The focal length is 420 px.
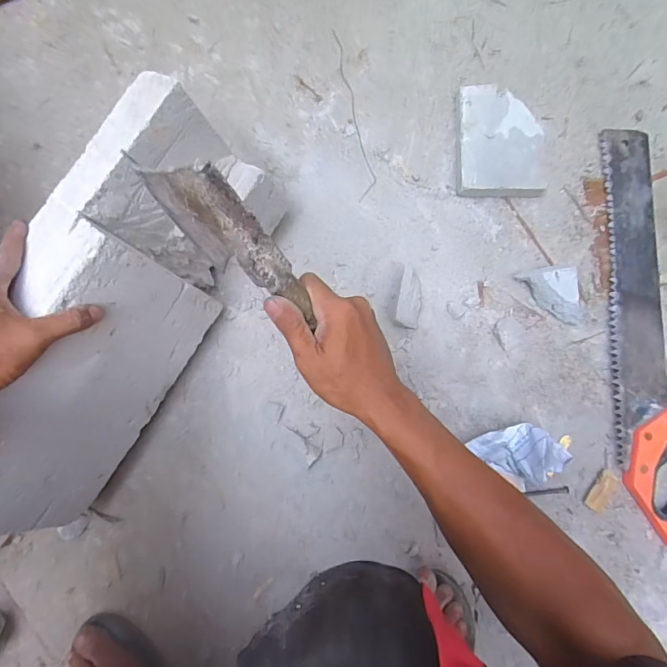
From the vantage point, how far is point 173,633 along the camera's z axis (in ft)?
1.755

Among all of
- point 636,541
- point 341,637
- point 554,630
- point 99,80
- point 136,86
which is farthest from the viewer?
point 99,80

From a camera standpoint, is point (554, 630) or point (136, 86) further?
point (136, 86)

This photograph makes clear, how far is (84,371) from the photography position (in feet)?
1.397

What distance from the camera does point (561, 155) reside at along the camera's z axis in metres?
0.607

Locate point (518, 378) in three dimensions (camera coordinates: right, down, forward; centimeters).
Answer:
(25.4, 6.2, 57.4)

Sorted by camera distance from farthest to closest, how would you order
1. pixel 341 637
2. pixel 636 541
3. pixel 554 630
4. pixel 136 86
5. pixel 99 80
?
pixel 99 80, pixel 636 541, pixel 136 86, pixel 554 630, pixel 341 637

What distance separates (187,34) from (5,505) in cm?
67.5

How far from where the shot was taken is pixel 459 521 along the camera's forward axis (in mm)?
326

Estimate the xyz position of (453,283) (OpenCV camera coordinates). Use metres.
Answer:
(0.169, -0.071, 0.590)

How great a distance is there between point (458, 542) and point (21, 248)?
474 mm

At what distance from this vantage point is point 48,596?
1.795 feet

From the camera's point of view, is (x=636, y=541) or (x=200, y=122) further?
(x=636, y=541)

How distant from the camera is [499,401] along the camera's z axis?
568 millimetres

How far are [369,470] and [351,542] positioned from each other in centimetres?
9.5

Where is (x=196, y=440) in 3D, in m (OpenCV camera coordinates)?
(-0.188, 0.146, 0.573)

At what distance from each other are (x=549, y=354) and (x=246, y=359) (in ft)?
1.379

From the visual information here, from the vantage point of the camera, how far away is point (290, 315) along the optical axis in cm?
33.6

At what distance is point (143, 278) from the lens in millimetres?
431

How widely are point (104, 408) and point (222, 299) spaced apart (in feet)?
0.657

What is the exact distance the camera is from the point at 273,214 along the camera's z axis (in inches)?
21.44

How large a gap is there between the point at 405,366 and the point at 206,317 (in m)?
0.271
